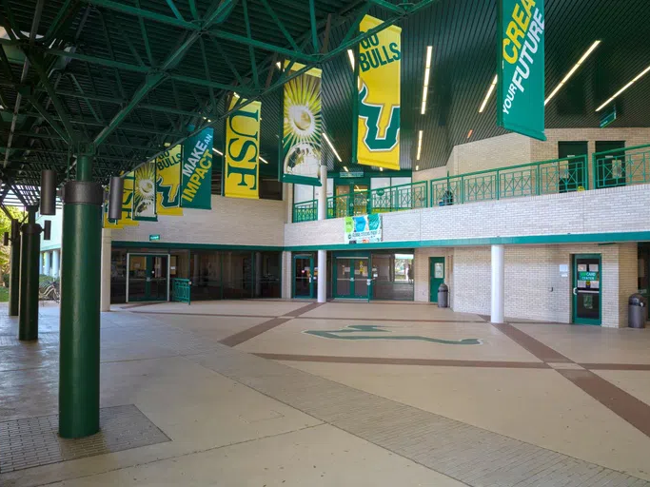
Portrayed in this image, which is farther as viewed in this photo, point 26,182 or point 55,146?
point 26,182

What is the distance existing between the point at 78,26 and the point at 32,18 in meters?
0.57

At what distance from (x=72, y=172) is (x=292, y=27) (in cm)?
934

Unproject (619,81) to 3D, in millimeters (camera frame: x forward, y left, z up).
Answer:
(12770, -8011, 4419)

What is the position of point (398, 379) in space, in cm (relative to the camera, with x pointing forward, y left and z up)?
(798, -124, -230)

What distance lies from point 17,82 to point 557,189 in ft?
46.5

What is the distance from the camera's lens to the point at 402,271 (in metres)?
24.5

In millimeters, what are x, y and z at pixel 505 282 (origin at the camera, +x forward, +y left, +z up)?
(17164, -6601, -1407)

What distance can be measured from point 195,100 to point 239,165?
1691 mm

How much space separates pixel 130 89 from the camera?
869cm

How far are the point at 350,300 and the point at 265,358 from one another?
49.1 feet

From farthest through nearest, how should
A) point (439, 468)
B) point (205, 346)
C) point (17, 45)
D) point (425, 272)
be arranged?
1. point (425, 272)
2. point (205, 346)
3. point (17, 45)
4. point (439, 468)

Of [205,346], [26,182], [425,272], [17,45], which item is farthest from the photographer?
[425,272]

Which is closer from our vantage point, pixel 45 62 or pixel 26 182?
pixel 45 62

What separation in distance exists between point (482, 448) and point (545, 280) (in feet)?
41.6

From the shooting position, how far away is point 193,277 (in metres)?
23.5

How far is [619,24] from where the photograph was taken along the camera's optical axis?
9787 mm

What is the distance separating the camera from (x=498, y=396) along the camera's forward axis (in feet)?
22.8

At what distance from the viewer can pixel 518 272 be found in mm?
16832

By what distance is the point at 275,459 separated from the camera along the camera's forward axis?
4.73 m

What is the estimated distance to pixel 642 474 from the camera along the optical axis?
4.38m

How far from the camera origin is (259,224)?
24704mm

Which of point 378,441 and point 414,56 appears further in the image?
point 414,56
